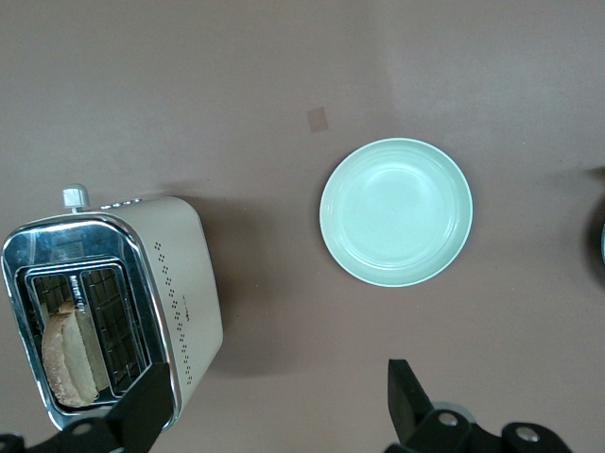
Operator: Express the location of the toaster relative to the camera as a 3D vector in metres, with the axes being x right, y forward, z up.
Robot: [-0.172, 0.351, -0.032]
